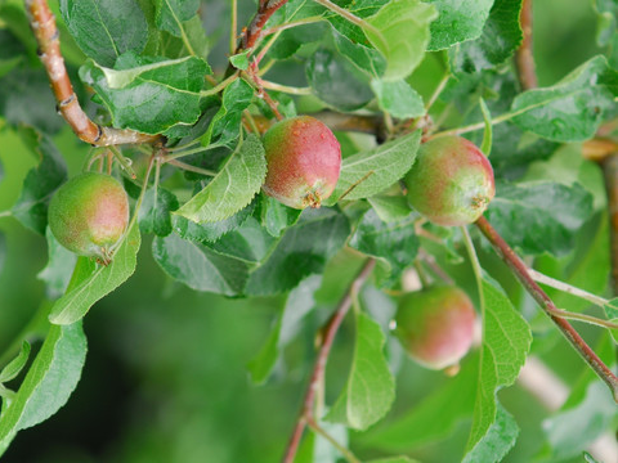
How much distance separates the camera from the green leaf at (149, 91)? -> 19.0 inches.
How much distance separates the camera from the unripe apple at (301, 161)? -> 19.2 inches.
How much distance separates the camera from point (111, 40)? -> 19.6 inches.
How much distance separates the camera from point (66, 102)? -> 18.1 inches.
